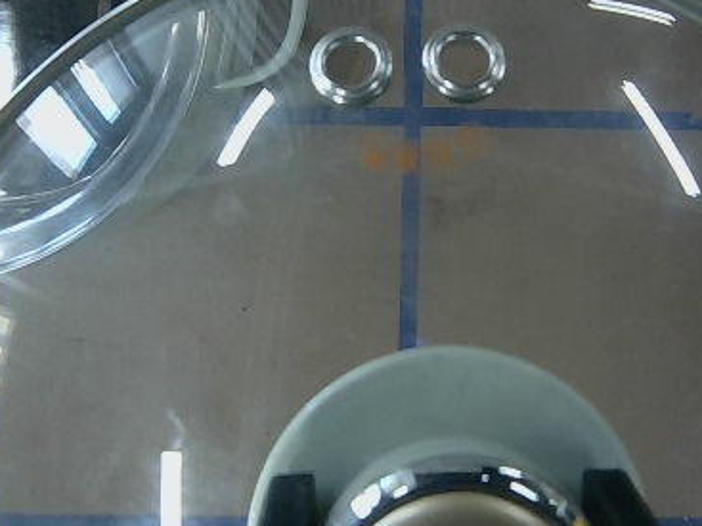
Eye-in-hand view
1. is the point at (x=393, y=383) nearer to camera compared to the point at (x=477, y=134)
yes
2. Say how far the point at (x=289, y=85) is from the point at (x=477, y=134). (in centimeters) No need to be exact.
22
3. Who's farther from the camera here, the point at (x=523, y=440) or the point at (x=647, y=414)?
point at (x=647, y=414)
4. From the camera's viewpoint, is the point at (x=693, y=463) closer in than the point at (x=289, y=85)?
no
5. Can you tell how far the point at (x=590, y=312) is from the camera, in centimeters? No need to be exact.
49
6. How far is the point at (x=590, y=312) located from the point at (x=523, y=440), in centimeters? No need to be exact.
35
